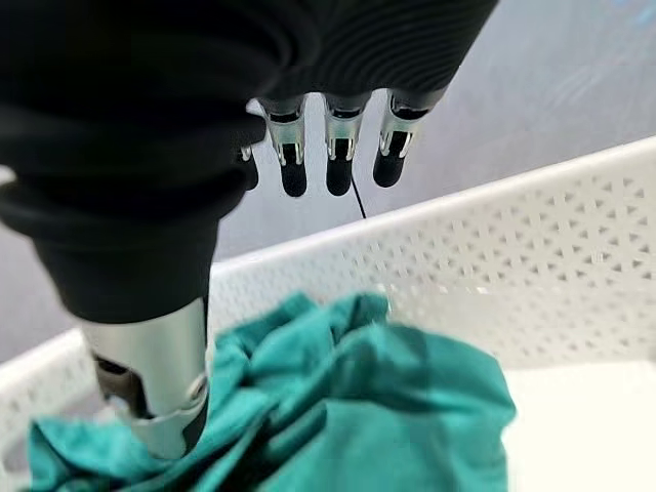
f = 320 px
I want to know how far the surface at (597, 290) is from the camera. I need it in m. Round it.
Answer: 0.24 m or so.
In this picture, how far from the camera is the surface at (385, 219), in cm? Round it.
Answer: The surface at (385, 219) sits about 25 cm away.
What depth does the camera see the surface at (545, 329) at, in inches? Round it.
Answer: Depth: 10 in.
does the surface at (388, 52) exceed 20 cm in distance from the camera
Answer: No
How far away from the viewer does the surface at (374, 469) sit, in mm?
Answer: About 167 mm.
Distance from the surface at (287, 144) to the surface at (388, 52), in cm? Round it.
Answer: About 10 cm apart.
